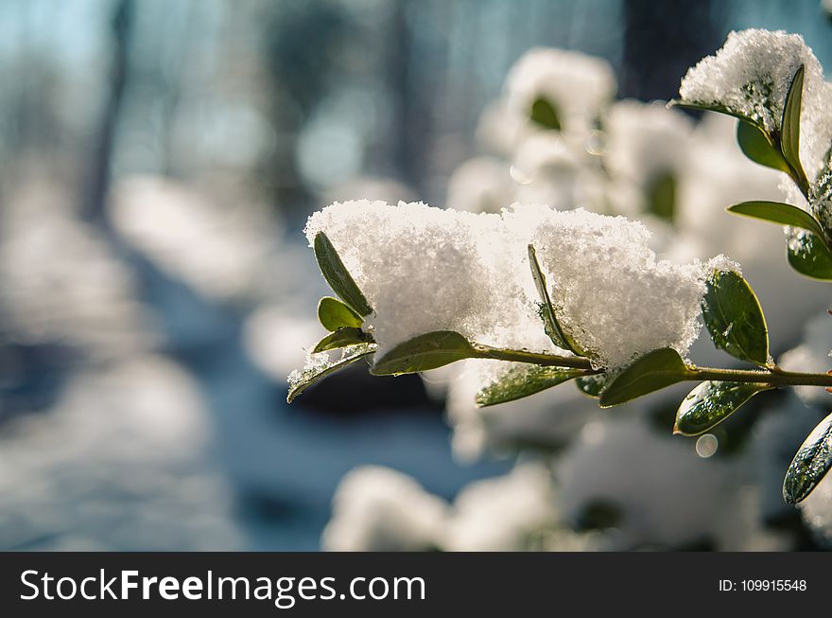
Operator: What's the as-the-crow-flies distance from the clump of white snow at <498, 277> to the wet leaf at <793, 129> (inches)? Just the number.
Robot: 2.3
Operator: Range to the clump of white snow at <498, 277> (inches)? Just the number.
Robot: 7.9
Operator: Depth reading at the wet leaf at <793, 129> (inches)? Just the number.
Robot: 7.8
